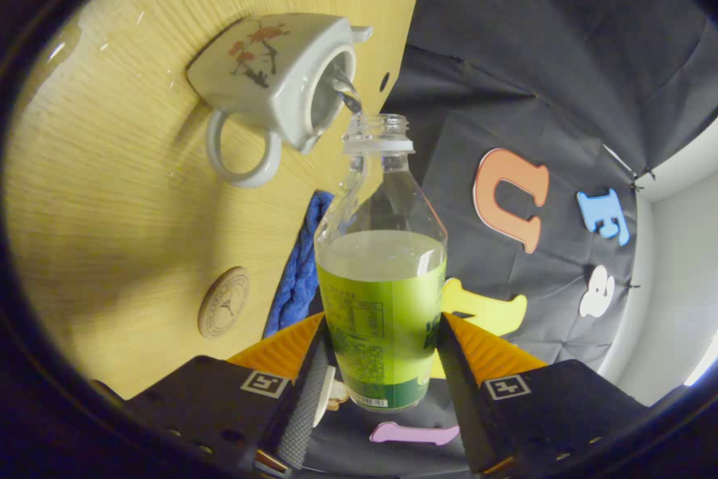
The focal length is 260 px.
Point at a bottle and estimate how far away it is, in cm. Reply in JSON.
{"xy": [378, 232], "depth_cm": 9.9}
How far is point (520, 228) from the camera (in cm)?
74.3
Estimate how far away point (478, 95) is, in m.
0.832
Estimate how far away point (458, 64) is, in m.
0.830
